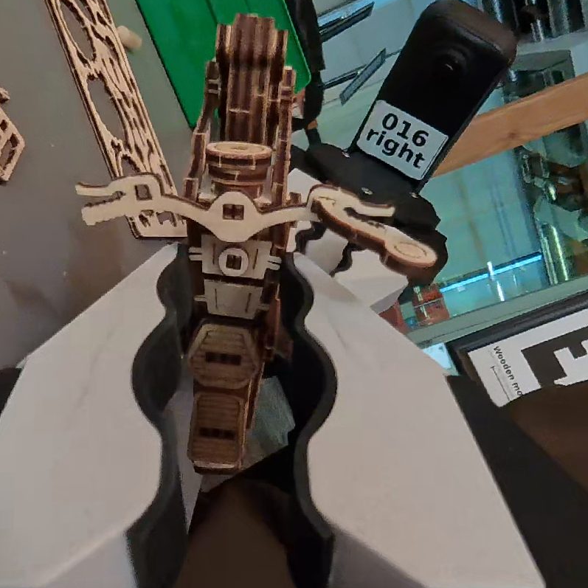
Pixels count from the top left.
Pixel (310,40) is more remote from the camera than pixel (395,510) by 159.0 cm.
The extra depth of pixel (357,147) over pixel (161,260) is 20.3 cm.
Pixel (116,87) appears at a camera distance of 32.0 cm.
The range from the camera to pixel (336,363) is 9.7 cm.
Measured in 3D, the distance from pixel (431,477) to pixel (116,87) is 30.1 cm.
